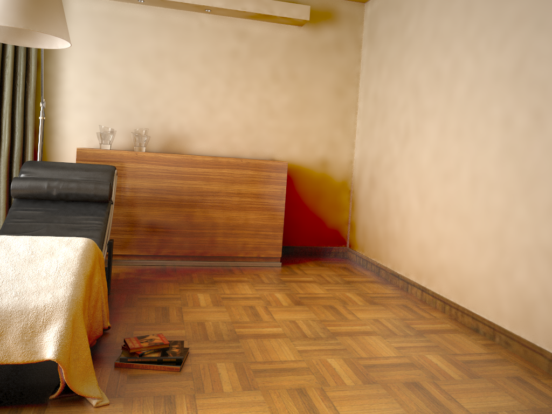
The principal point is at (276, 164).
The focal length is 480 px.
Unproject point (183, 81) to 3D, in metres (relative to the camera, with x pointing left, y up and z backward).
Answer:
(0.83, 0.74, -4.23)

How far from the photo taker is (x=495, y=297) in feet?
8.68

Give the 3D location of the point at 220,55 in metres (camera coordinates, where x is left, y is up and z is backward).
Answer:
(0.50, 0.98, -4.30)

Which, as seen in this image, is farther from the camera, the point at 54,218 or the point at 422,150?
the point at 422,150

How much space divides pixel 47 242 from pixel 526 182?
7.65ft

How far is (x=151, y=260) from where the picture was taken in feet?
12.5

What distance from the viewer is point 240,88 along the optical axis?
436 cm

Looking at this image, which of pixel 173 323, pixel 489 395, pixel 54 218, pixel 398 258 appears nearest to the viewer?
pixel 489 395

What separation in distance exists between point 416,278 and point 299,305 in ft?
3.14

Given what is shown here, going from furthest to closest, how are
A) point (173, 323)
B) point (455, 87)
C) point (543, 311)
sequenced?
point (455, 87) → point (173, 323) → point (543, 311)

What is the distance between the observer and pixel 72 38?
400cm

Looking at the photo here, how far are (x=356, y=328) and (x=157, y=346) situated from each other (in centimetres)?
115

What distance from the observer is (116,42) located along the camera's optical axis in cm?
408

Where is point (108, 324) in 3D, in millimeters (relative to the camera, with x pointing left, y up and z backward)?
(837, -798, -2374)

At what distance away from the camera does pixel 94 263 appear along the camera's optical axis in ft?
6.79

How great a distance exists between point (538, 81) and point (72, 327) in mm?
2420

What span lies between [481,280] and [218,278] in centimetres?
180

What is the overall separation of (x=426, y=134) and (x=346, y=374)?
1.91 m

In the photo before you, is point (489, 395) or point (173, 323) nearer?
point (489, 395)

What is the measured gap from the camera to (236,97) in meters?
4.35

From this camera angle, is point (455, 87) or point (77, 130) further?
point (77, 130)

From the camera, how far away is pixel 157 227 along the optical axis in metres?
3.79

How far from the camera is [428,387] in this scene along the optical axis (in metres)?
2.03
